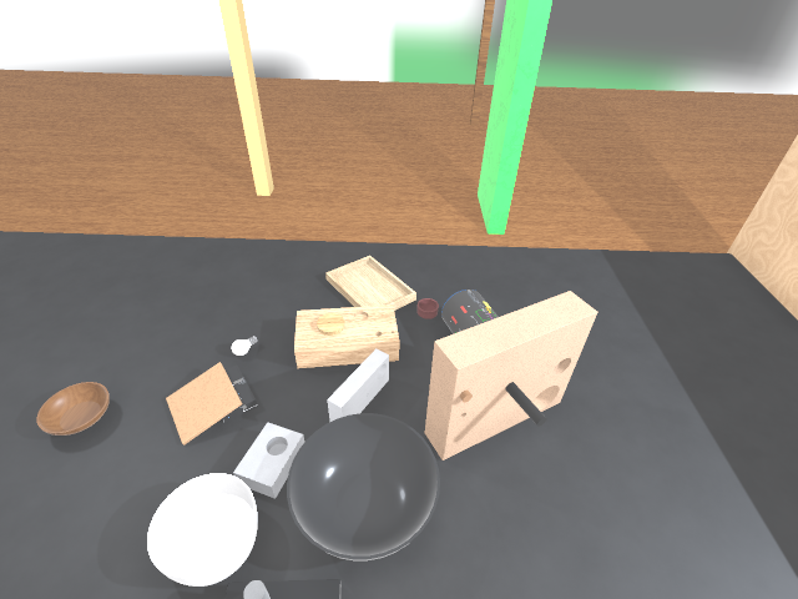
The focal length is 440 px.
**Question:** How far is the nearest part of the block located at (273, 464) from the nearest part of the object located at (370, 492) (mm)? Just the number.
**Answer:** 27

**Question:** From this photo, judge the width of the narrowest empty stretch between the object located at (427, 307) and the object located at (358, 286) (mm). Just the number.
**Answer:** 18

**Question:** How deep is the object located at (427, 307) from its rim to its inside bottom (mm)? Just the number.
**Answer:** 12

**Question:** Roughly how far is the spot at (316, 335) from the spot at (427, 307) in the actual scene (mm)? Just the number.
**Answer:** 214

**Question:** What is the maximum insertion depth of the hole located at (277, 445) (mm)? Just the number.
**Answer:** 15

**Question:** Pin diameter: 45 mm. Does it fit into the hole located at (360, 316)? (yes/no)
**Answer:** No.

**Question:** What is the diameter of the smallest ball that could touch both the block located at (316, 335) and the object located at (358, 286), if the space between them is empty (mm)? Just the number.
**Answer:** 8

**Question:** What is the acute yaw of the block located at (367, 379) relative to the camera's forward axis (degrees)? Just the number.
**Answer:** 32

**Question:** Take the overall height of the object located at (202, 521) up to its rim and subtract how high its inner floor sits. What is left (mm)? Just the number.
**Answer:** 35

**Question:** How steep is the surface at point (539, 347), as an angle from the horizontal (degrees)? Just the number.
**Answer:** 90

